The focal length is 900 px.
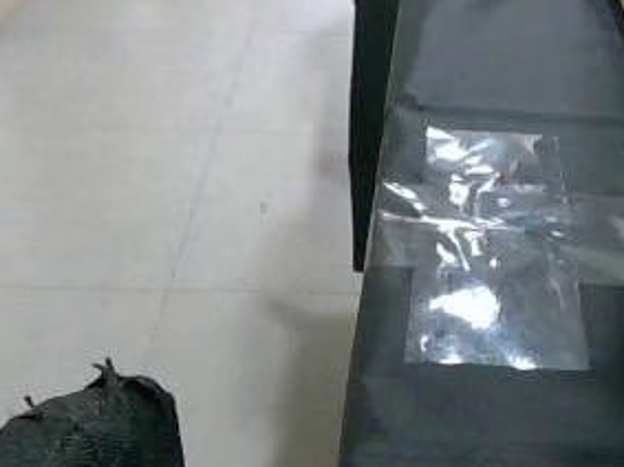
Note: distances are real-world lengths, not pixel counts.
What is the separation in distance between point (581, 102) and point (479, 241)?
0.413ft

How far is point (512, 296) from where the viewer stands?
0.288 metres

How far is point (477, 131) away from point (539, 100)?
0.043 m

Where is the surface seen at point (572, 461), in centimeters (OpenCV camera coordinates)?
(6.9, 6.1, 22.8)

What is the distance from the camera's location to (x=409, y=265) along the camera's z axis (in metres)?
0.304

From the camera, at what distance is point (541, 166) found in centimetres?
35.7

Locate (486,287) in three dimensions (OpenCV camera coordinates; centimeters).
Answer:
(5.8, 1.8, 29.2)

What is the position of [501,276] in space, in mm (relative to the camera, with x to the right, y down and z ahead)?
(64, 15, 296)

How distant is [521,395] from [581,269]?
0.222 ft

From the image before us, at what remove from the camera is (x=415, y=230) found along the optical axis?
32.2cm

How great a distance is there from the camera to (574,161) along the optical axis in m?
0.360

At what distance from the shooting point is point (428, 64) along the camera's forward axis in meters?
0.443

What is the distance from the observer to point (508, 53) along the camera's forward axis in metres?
0.449

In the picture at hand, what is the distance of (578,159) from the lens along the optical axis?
0.362 m

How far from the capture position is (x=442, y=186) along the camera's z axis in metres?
0.347
